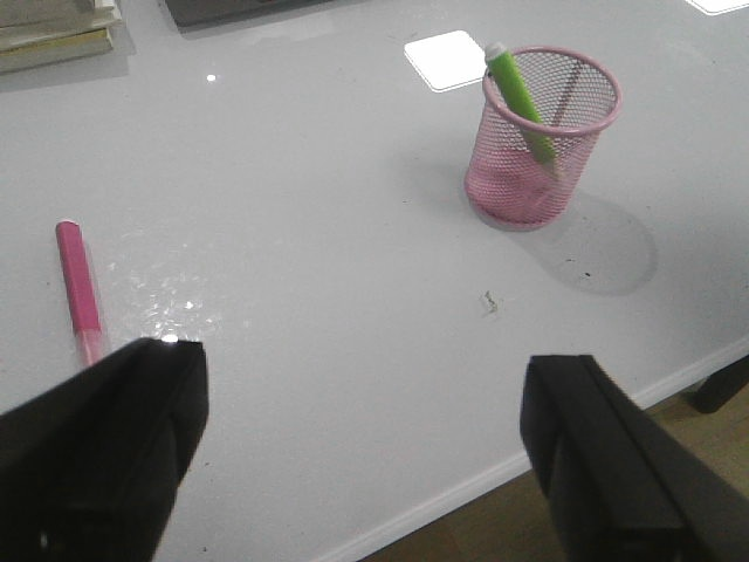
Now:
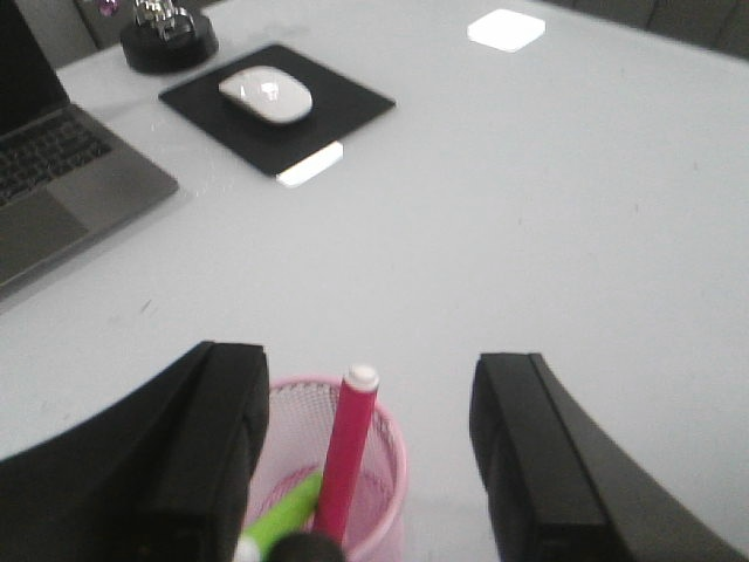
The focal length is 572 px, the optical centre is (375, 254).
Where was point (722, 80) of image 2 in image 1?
out of view
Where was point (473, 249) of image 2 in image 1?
[671, 68]
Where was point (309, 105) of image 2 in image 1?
out of view
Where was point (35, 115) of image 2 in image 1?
out of view
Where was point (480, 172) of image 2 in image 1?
[693, 21]
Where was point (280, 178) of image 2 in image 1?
out of view
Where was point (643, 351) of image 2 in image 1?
out of view
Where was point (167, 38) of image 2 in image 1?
out of view
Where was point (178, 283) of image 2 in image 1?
[439, 28]
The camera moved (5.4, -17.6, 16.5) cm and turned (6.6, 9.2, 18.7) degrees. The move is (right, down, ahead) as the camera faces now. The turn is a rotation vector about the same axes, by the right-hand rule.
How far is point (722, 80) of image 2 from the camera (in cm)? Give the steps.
Same point in image 1: out of view, so can't triangulate
Depth by eye ≈ 58.2 cm
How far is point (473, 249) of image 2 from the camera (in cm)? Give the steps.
Same point in image 1: (671, 68)
Lens distortion: small
With the camera's turn undone = (671, 68) rotated by (-6.6, -9.2, -18.7) degrees = (499, 84)
Disparity in y = 84 - 249 = -165 px
Pixels from centre = 84 - 254 = -170 px
Depth = (focal length · move down - pixels from centre · move ahead) / disparity = (572 · (-17.6) - (-170) · 16.5) / (-165) = (-10067.2 - (-2805)) / (-165) = -7262.2 / (-165) = 44.0 cm
